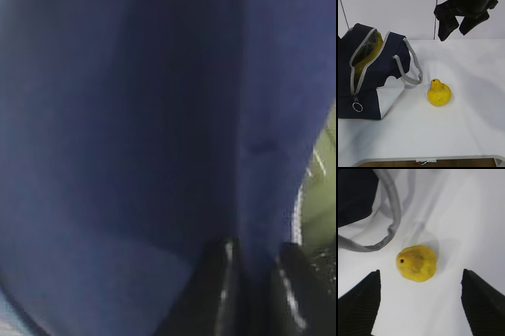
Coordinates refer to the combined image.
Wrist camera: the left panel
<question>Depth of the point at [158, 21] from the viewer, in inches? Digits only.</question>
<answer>4.5</answer>
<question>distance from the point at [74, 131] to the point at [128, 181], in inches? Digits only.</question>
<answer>0.5</answer>
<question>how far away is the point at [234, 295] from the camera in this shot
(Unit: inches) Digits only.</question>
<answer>3.9</answer>
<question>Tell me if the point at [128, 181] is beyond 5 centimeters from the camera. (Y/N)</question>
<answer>Y</answer>
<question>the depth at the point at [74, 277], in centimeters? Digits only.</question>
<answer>13.0</answer>
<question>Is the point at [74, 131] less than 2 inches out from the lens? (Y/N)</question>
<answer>N</answer>
